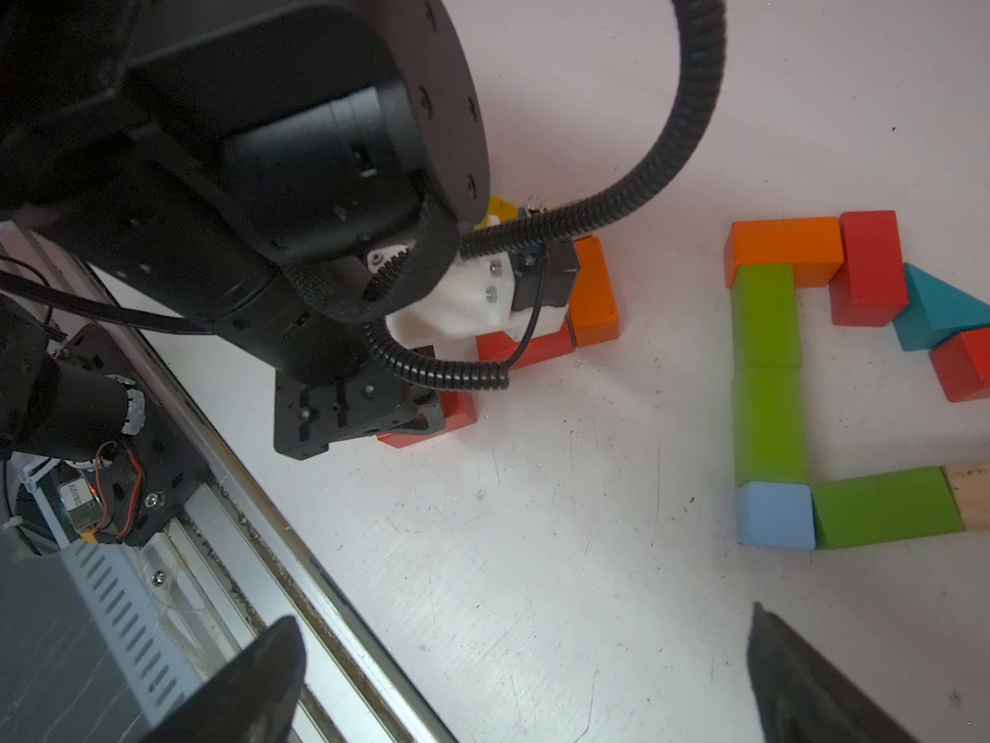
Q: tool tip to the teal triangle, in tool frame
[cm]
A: From the current fingertip position, the teal triangle is reached by moving 22.3 cm right, 0.2 cm up and 18.5 cm forward.
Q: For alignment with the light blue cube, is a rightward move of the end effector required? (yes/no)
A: yes
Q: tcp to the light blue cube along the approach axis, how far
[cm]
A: Projected onto the approach axis, the distance from the fingertips to the light blue cube comes to 12.7 cm.
